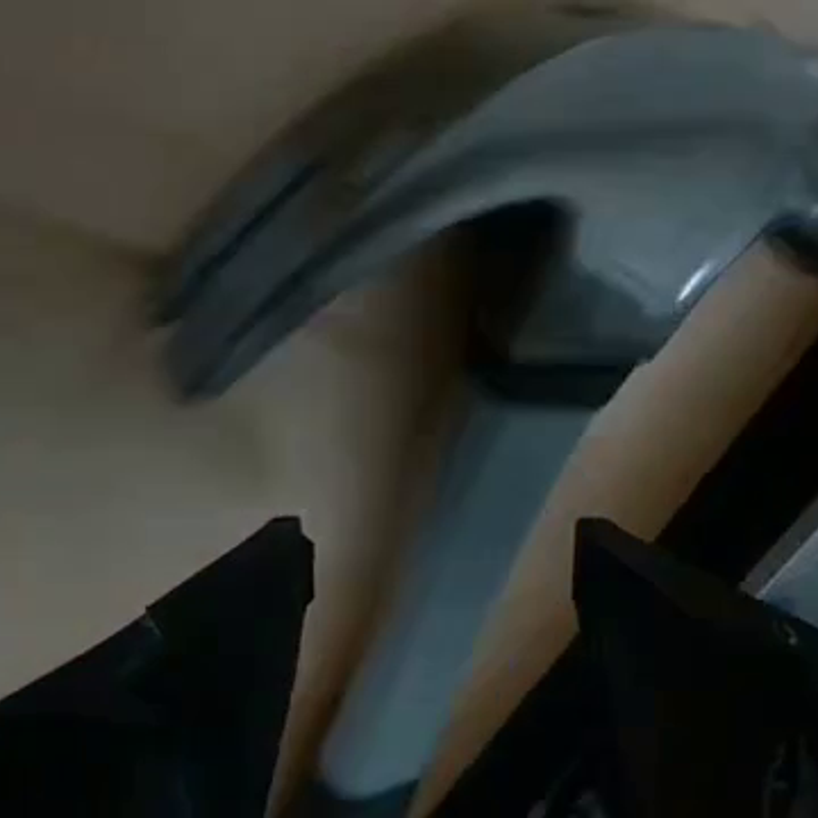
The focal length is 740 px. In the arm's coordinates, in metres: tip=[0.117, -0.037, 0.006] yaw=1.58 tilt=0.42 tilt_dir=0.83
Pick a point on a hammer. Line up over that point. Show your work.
Hammer: pixel (546, 341)
Where the gripper would land: (431, 518)
Error right in the image ≈ 0.011 m
Error up in the image ≈ 0.032 m
Image right, in the arm's axes = (cos(yaw), sin(yaw)) = (cos(1.58), sin(1.58)) = (-0.009, 1.000)
Image up, in the arm's axes = (-sin(yaw), cos(yaw)) = (-1.000, -0.009)
Move = error right × image right + error up × image up = 0.011 × (-0.009, 1.000) + 0.032 × (-1.000, -0.009) = (-0.032, 0.011) m
Goal = tip + move = (0.117, -0.037) + (-0.032, 0.011) = (0.085, -0.026) m
Length of the move = √((-0.032)² + 0.011²) = 0.034 m
Lined up before the move (within 0.02 m)? 0.034 ≥ 0.02, so no
